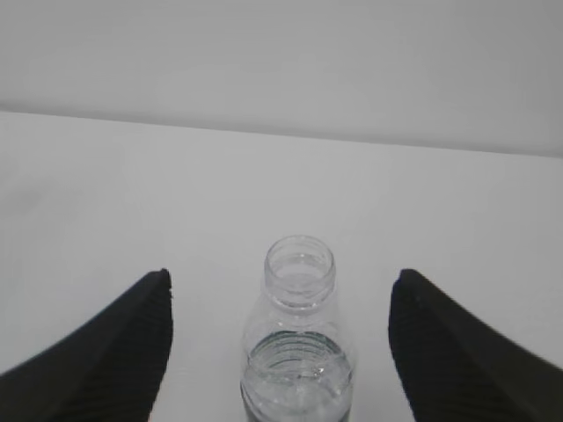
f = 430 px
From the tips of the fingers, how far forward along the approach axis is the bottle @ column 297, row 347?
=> 2 in.
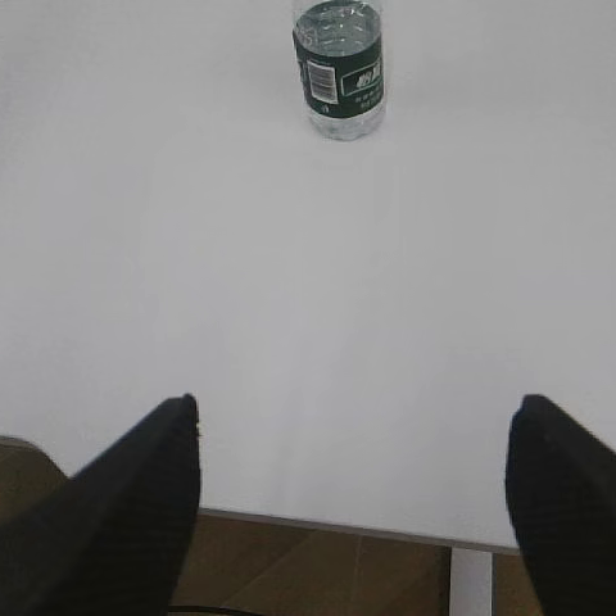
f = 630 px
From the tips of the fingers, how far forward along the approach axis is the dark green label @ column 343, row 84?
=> 14 in.
